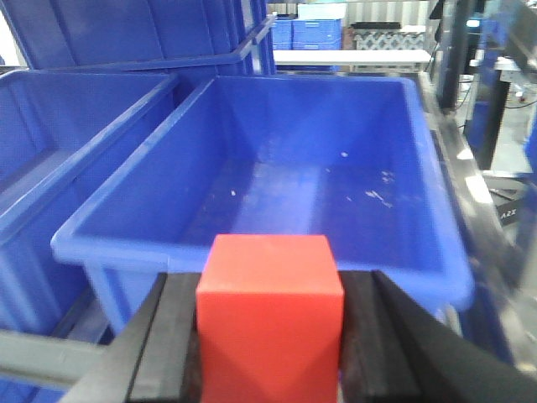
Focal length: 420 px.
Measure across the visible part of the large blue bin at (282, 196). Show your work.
Actual span: about 35.7 cm
Edge pixels: (79, 209), (443, 187)
Span in pixels = sqrt((443 - 79)^2 + (209 - 187)^2) = 365 px
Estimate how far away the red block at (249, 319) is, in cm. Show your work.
Actual span: about 3.2 cm
Edge pixels: (197, 319), (341, 319)
Span in pixels = 341 - 197 = 144 px
Depth = focal length * actual span / span in pixels = 420 * 3.2 / 144 = 9.3 cm
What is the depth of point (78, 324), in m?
0.471
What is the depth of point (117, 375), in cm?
7.3
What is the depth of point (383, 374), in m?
0.075
